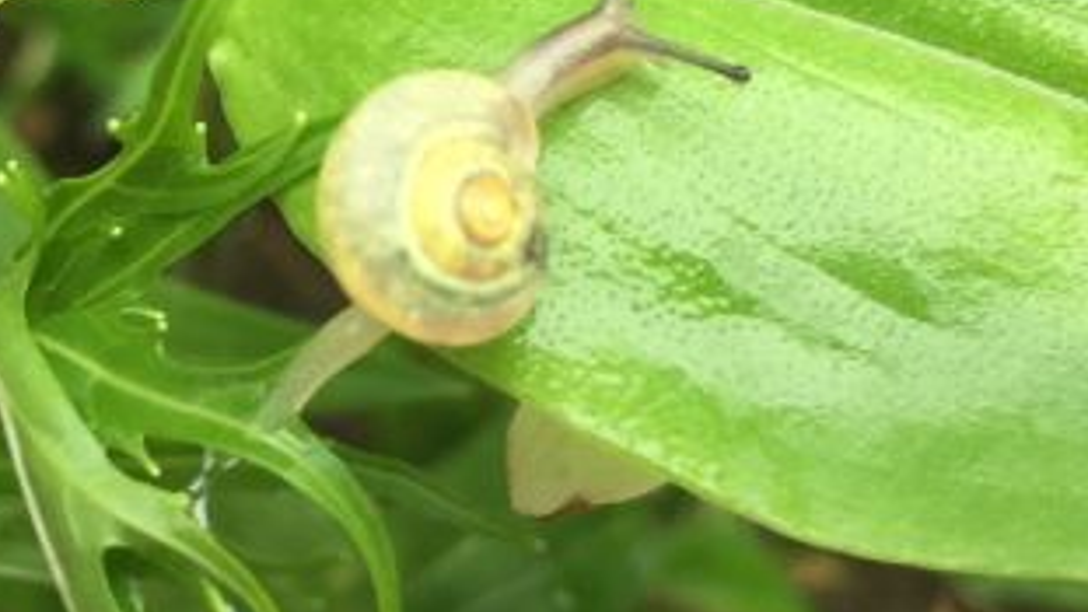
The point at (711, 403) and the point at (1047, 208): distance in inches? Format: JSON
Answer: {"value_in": 0.6}
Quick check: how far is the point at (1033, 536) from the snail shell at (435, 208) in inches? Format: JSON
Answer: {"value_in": 1.1}
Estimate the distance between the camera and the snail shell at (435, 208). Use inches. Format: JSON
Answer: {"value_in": 5.8}
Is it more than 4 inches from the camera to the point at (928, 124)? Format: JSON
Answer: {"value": true}
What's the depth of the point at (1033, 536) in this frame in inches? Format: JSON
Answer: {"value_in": 6.0}
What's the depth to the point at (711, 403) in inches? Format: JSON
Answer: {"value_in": 6.0}
